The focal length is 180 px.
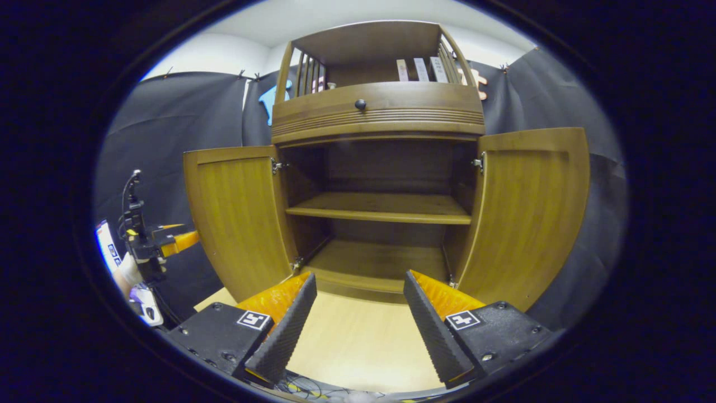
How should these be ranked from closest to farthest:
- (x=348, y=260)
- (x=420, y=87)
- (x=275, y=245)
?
(x=420, y=87) → (x=275, y=245) → (x=348, y=260)

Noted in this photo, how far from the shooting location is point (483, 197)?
32.3 cm

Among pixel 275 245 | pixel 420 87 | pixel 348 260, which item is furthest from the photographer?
pixel 348 260

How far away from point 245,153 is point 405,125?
0.42m

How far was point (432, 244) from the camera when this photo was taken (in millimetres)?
832

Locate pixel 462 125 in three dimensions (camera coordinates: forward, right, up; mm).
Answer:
(316, 233, 207)

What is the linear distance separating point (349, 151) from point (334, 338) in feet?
2.81

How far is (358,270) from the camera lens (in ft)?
2.21

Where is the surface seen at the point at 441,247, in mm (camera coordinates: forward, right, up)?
(811, 410, -234)

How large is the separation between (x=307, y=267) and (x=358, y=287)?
25.6 cm

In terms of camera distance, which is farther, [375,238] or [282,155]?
[375,238]

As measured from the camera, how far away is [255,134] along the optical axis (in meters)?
1.00

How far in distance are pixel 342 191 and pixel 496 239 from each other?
0.71m

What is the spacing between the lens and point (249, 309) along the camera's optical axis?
0.247ft

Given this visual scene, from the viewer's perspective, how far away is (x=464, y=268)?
0.39 meters

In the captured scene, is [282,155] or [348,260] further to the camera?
[348,260]

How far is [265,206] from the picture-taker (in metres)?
0.50

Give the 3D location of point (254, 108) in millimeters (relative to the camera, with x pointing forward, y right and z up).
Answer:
(935, -749, 785)

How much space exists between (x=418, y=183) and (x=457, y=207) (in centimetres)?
30.1

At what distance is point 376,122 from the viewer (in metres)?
0.38

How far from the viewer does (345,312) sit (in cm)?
51.8

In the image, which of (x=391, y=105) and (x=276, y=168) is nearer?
(x=391, y=105)

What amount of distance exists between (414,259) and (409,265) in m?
0.06
